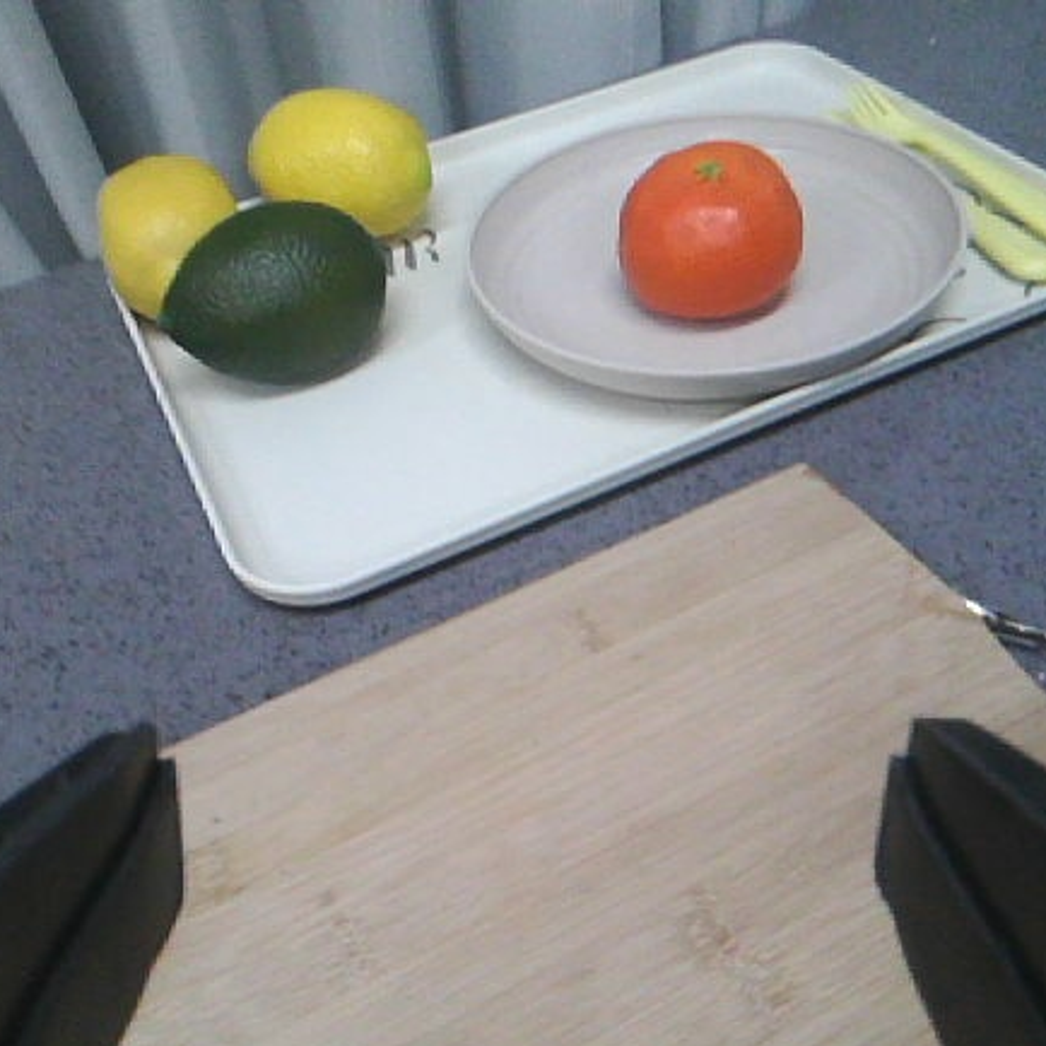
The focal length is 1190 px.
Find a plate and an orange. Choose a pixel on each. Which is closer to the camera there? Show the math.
Plate: at (885, 239), depth ≈ 49.8 cm
Orange: at (712, 215), depth ≈ 43.3 cm
Comparison: 43.3 < 49.8
Closer: orange
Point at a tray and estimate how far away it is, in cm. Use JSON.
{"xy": [360, 480], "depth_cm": 42.4}
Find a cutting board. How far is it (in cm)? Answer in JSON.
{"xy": [531, 885], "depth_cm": 29.0}
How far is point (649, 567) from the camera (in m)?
0.363
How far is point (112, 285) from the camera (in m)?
0.541
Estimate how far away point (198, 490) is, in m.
0.409
